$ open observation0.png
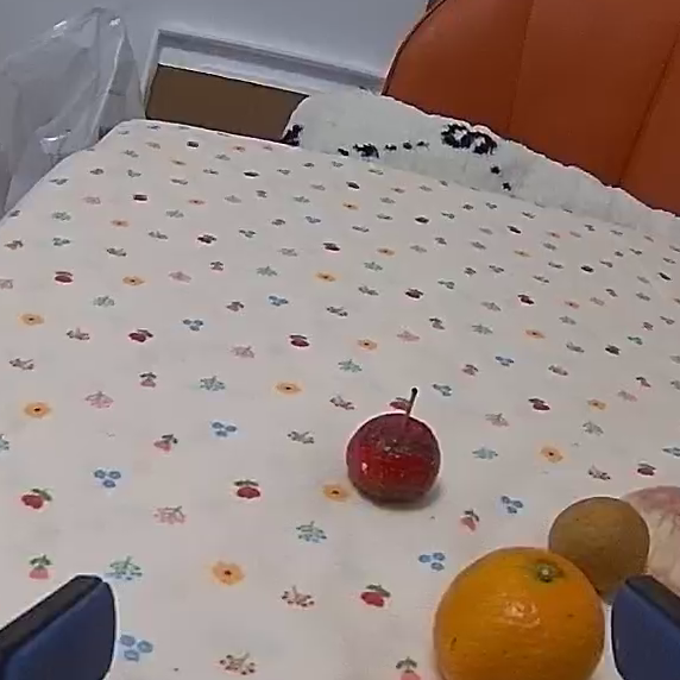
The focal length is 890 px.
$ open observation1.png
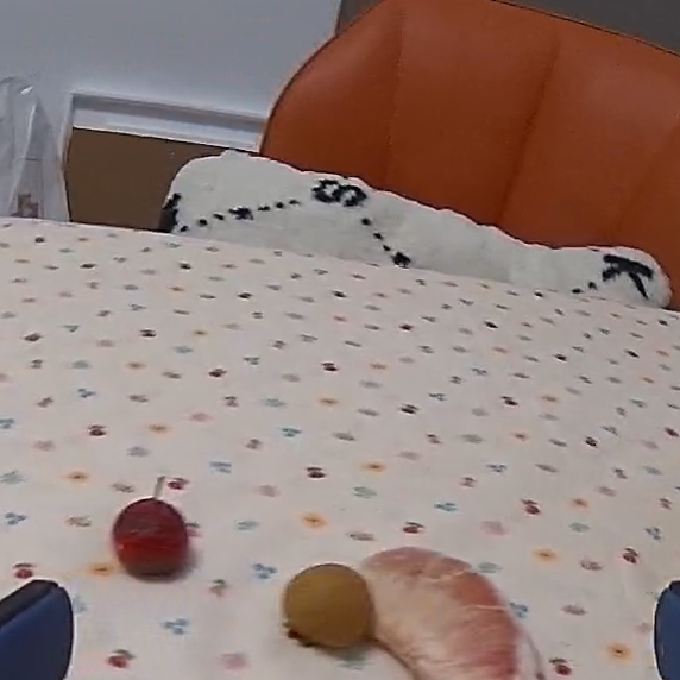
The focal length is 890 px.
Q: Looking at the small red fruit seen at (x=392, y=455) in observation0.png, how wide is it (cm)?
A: Around 3 cm, I'd say.
